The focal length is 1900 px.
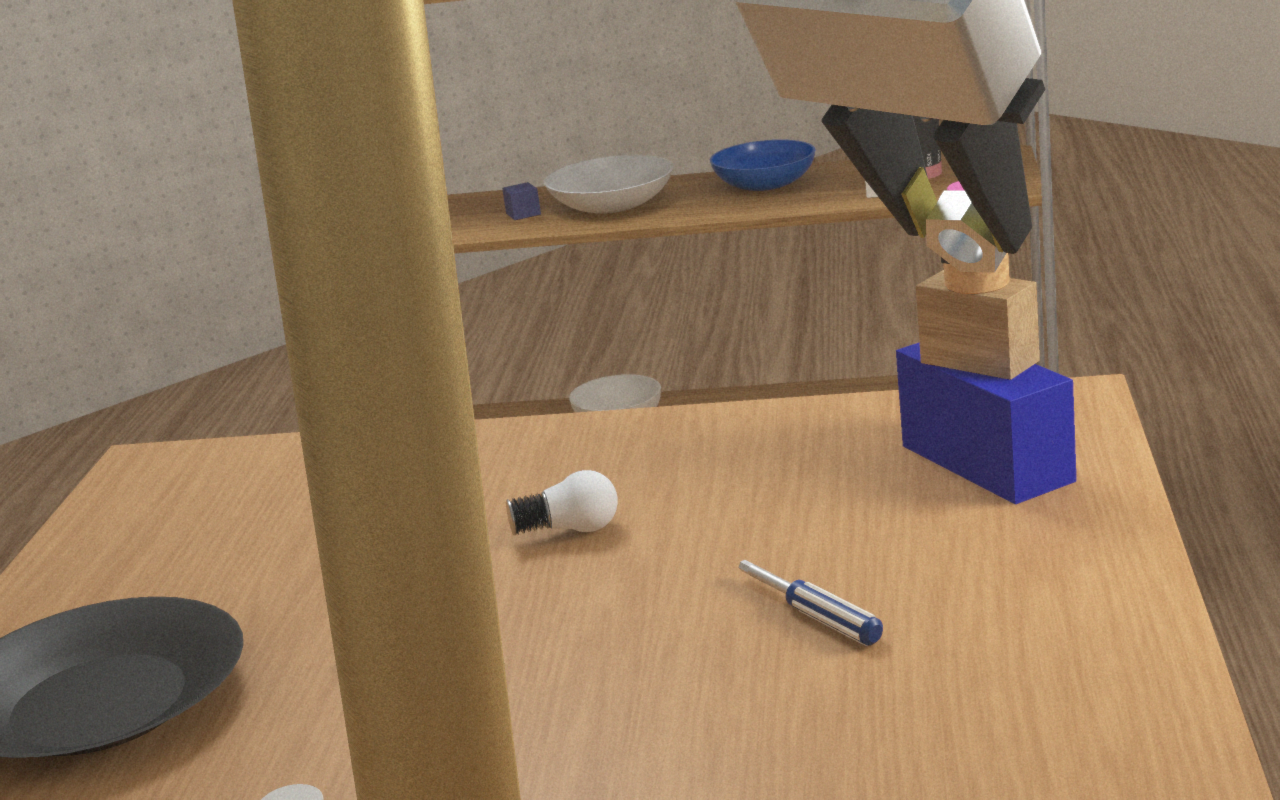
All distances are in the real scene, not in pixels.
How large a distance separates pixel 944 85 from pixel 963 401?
0.588 m

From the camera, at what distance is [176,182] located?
369.8 cm

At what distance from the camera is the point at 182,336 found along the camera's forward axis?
12.408ft

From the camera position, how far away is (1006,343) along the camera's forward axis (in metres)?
1.238

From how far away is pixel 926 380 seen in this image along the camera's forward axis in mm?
1296

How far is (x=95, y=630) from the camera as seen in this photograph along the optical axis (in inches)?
47.42

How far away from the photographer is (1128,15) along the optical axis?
15.030ft

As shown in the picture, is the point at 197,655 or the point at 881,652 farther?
the point at 197,655

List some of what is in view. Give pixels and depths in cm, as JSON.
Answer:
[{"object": "block", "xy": [979, 328], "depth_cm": 124.8}, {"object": "bulb", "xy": [566, 505], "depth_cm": 126.1}]

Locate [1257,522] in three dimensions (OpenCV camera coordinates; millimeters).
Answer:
(886, 176, 2721)

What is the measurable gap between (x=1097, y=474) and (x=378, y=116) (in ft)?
2.780

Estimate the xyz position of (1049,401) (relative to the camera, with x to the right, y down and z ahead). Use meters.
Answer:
(0.266, 0.001, 1.231)

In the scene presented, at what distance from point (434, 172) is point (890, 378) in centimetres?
204.9

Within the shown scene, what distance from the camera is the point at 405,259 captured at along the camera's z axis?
54.0 cm

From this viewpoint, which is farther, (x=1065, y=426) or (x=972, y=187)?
(x=1065, y=426)

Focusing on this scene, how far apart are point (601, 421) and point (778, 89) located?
71.9 cm

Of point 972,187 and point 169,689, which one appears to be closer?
point 972,187

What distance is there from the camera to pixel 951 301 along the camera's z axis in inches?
49.42
